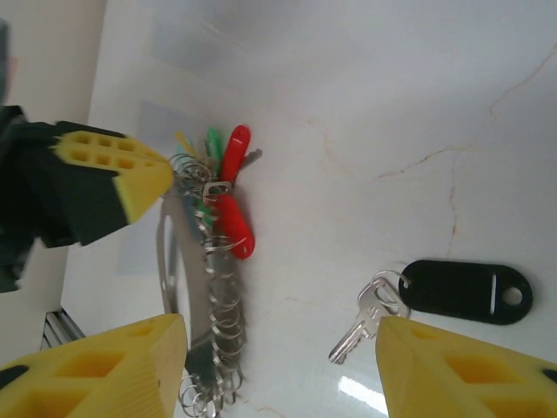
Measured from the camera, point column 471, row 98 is 0.142 meters away.
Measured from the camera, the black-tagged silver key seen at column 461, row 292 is 0.130 meters away.
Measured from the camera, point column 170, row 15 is 0.403 meters away.
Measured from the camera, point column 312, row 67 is 0.214 meters away.
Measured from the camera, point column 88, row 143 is 0.208 meters away.
